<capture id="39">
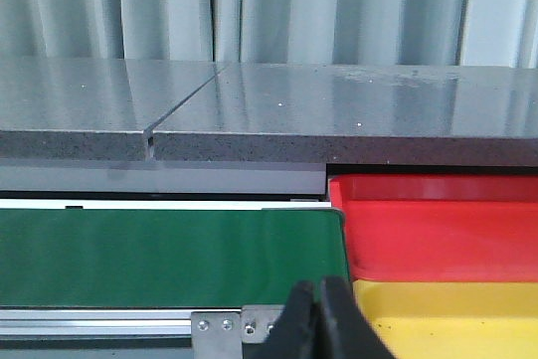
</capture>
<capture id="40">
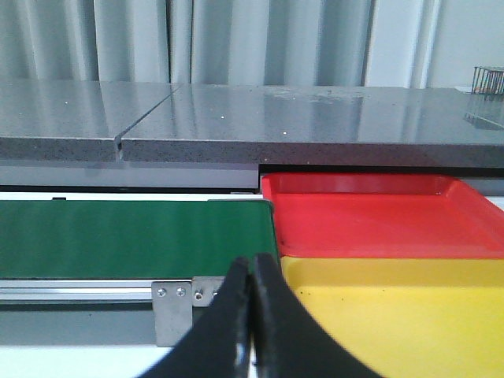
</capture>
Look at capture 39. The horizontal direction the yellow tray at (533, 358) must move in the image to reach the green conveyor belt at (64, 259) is left.
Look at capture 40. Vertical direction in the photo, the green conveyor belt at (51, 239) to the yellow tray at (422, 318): down.
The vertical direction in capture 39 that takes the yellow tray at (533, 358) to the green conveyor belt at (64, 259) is up.
